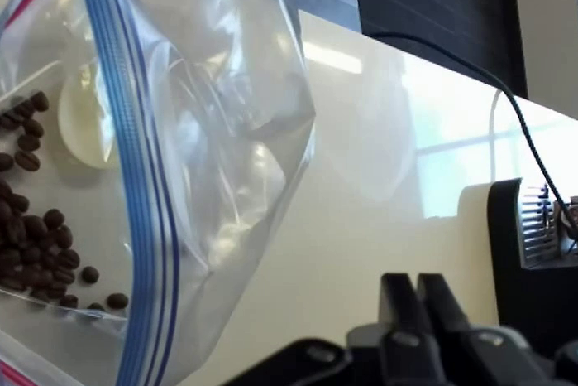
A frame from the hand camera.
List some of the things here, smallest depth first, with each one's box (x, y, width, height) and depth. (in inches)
brown coffee bean: [5, 219, 22, 25]; 10.2 in
brown coffee bean: [22, 215, 28, 24]; 10.5 in
brown coffee bean: [57, 248, 24, 22]; 11.1 in

